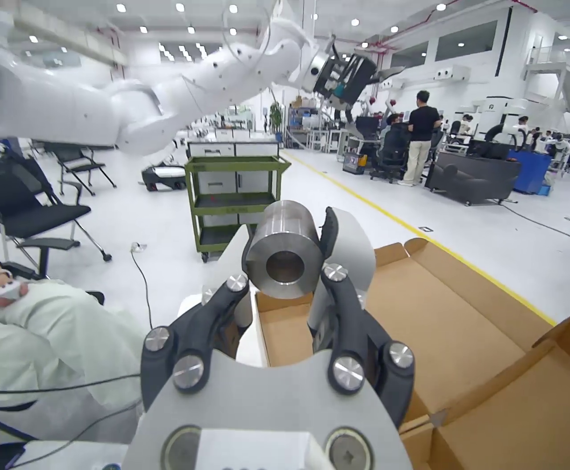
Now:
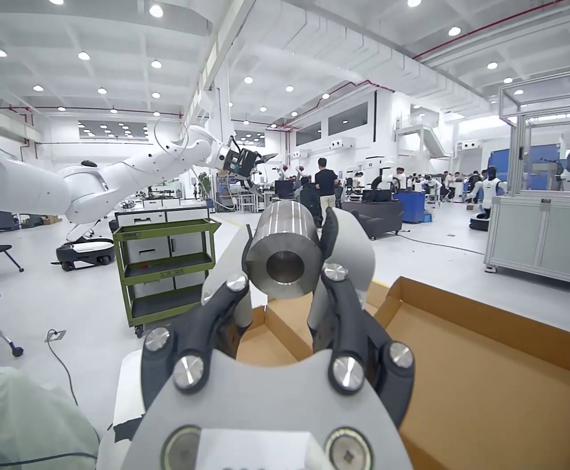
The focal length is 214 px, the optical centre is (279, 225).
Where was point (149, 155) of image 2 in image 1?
[215, 64]
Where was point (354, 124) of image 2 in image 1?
[473, 49]
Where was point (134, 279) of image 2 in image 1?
[202, 210]
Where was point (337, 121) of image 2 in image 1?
[450, 43]
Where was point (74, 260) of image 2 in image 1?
[156, 182]
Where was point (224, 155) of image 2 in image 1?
[319, 67]
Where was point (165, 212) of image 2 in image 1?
[235, 144]
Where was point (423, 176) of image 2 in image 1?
[551, 134]
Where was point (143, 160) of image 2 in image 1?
[207, 72]
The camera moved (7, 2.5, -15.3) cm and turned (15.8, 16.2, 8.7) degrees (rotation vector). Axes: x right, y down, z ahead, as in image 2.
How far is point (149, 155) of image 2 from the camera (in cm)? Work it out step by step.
In image 1: (215, 64)
Lens distortion: too large to triangulate
Estimated depth ≈ 52.9 cm
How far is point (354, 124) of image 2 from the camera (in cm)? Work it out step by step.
In image 1: (473, 49)
Lens distortion: too large to triangulate
Estimated depth ≈ 651.2 cm
